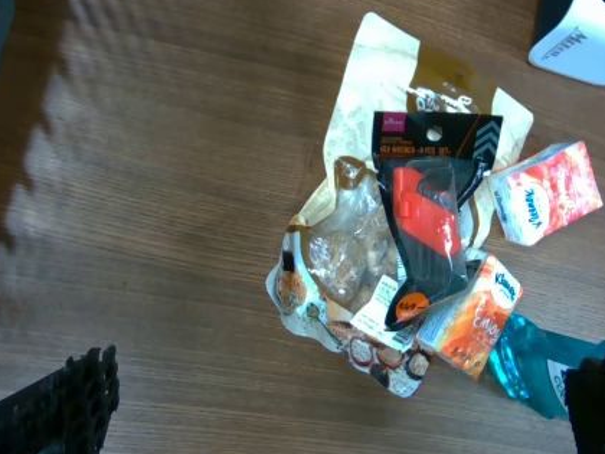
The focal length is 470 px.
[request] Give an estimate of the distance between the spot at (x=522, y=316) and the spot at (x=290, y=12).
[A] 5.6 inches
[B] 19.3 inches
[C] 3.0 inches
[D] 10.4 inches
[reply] [D]
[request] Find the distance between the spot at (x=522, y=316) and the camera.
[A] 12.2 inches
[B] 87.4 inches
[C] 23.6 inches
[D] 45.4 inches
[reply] [A]
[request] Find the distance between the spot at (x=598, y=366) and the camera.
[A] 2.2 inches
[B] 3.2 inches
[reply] [B]
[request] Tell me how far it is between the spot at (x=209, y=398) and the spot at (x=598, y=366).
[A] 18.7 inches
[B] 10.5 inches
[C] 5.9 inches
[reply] [B]
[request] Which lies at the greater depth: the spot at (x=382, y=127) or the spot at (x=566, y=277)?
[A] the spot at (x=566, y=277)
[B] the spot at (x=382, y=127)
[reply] [A]
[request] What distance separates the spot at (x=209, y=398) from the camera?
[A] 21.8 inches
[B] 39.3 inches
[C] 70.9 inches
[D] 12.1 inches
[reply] [D]
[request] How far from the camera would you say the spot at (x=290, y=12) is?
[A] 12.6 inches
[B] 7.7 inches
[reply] [A]
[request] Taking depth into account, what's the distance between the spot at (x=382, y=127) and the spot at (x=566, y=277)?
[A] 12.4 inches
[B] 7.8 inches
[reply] [B]
